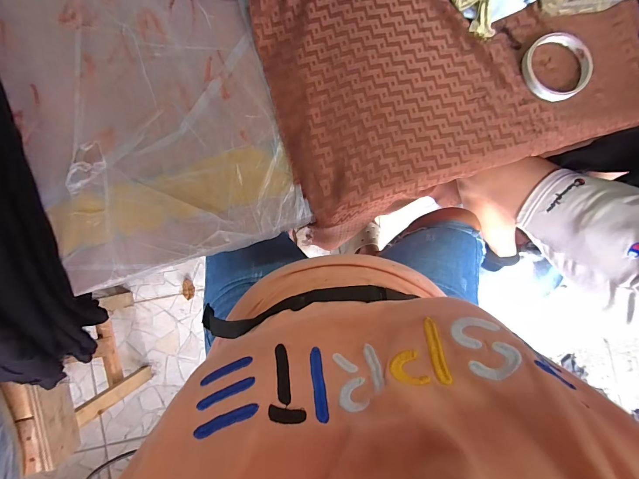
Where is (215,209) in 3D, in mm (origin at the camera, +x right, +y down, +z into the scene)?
(-131, -38, 395)

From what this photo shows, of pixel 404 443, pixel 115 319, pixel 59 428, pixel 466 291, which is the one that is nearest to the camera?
pixel 404 443

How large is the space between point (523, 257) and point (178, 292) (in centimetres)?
116.5

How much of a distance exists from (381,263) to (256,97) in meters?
0.263

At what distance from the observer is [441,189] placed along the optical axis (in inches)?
37.61

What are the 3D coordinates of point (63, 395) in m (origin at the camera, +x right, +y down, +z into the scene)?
(-0.514, 0.314, 0.630)

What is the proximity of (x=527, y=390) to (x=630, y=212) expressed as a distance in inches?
22.80

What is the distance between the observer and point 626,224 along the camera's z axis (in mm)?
522

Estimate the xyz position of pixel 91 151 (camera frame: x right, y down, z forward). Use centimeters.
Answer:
(-29.2, -11.3, 40.1)

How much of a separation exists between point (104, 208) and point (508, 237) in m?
0.929

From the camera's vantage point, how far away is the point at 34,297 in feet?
1.186

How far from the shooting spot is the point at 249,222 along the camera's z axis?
0.393 m

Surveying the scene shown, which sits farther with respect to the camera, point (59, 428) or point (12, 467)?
point (59, 428)

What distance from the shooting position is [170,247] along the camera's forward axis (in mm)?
395

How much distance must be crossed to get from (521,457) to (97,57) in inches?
22.25

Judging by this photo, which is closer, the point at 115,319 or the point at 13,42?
the point at 13,42

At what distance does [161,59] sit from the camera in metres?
0.407

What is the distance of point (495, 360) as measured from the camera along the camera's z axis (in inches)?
6.62

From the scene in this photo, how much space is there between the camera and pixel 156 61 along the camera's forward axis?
16.01 inches

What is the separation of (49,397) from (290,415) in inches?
26.99

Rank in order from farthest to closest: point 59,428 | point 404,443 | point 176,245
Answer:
point 59,428, point 176,245, point 404,443

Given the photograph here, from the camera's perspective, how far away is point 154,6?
405 mm

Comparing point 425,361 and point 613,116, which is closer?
point 425,361
